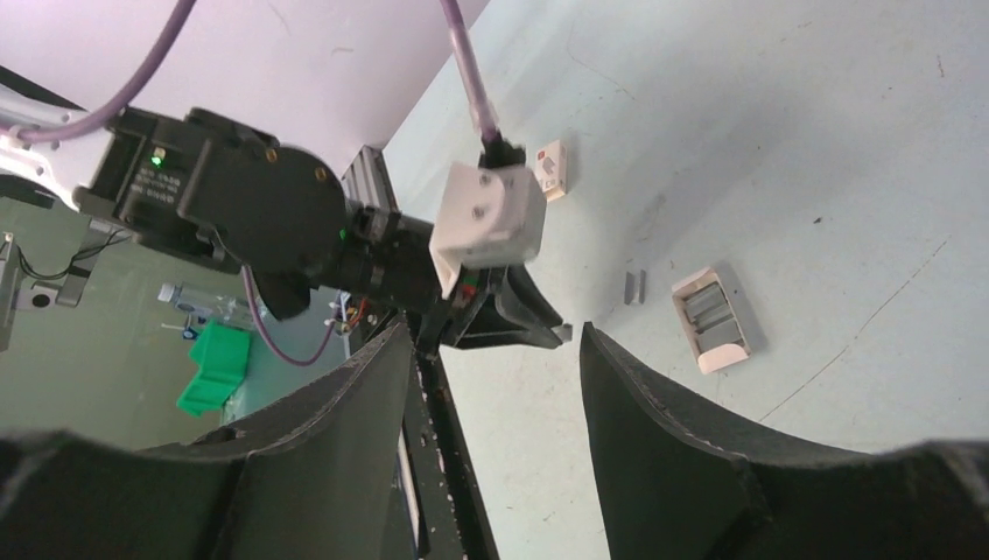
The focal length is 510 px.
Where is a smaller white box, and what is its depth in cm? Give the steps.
Pixel: (552, 167)
Endpoints: (550, 142), (550, 200)
Size in pixels = 200 - 142 = 58 px
Physical size ≈ 5.7 cm
Distance = focal length * physical size / size in pixels = 510 * 5.7 / 58 = 50.1 cm
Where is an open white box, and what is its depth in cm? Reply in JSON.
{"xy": [713, 317], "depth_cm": 32.3}
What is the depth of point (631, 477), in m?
0.092
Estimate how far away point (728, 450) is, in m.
0.063
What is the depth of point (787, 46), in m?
0.352
